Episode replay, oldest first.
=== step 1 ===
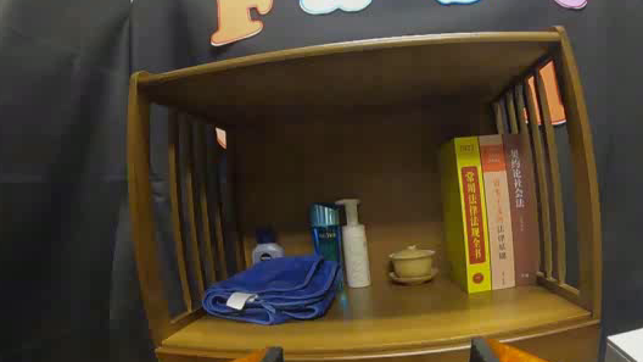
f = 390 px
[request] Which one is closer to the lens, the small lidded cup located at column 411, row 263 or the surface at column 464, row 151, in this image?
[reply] surface at column 464, row 151
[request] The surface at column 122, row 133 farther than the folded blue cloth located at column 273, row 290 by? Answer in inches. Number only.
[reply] 23.1
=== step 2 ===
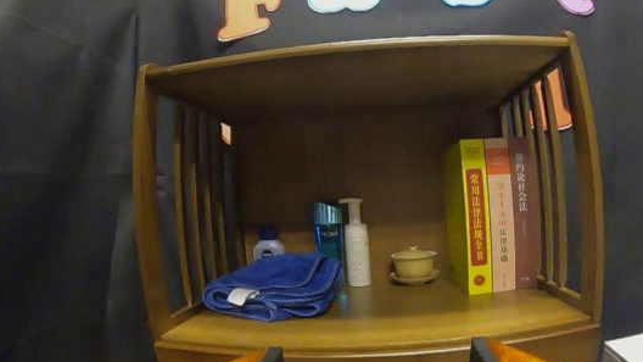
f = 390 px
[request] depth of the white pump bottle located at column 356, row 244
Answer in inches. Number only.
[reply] 30.7
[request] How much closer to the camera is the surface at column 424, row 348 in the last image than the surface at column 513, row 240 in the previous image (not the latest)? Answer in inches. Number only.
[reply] 6.7
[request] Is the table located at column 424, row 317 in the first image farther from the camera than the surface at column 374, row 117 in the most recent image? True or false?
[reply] false
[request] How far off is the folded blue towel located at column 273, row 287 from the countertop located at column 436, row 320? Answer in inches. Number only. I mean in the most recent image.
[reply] 10.0
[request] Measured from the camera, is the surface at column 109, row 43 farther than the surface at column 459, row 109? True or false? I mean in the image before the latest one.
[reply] true
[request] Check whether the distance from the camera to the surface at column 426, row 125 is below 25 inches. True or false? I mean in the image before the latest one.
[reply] false
